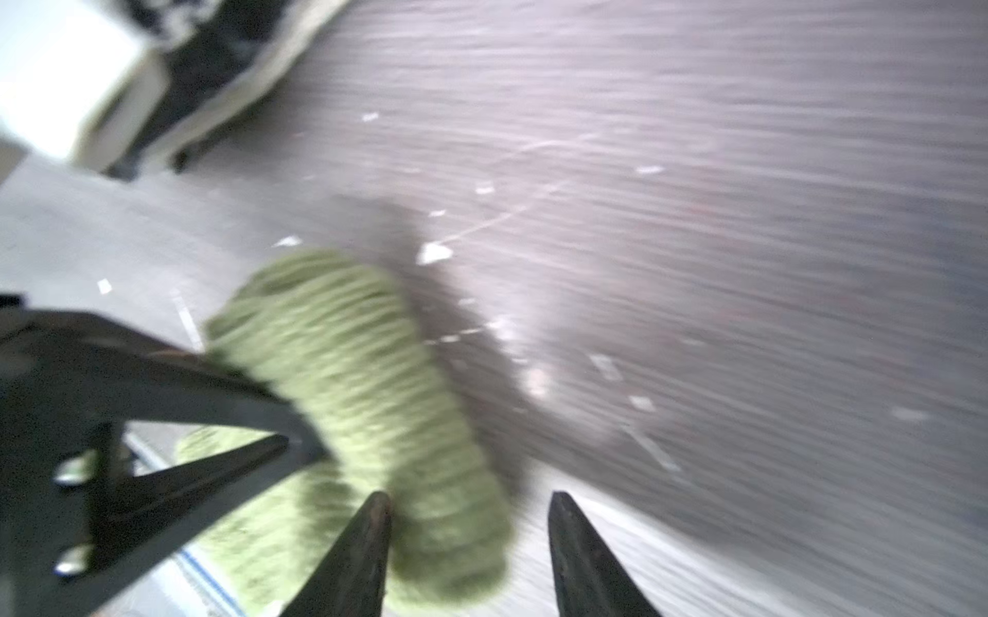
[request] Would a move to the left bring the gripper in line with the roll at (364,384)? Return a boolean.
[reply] True
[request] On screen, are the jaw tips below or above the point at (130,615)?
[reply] Above
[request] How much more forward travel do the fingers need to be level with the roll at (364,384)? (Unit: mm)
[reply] 18 millimeters
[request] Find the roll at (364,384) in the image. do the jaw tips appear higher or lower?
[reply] Lower
